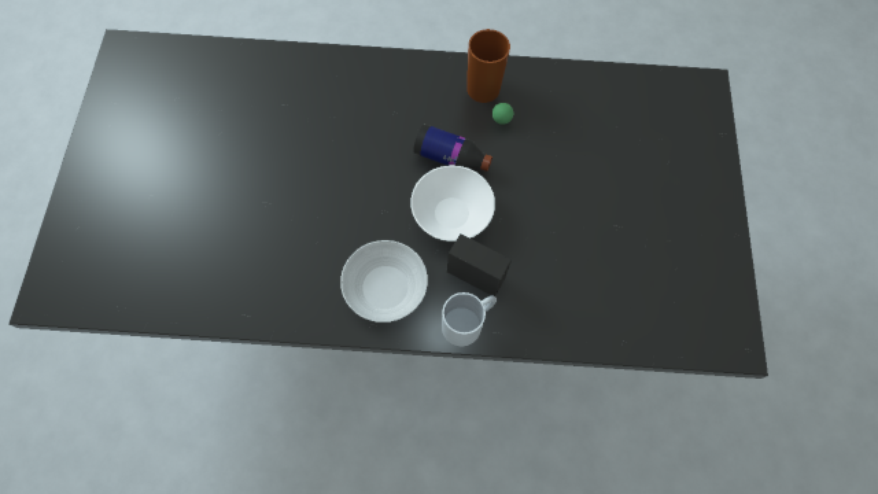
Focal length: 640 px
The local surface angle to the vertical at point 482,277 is 1 degree.
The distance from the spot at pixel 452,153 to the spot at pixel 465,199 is 3.7 inches.
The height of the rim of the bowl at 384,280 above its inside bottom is 1.5 inches.
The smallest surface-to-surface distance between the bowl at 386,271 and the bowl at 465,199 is 1.6 inches.
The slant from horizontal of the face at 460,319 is 0 degrees.
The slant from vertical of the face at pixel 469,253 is 89 degrees.
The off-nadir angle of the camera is 22 degrees.
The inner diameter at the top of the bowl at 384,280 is 5.9 inches.
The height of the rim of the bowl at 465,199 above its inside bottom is 1.8 inches.
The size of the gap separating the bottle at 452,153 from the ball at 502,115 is 3.0 inches.
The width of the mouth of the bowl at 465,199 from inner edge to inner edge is 5.9 inches.
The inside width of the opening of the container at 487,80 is 2.9 inches.
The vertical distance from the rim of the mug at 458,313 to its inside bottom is 3.1 inches.
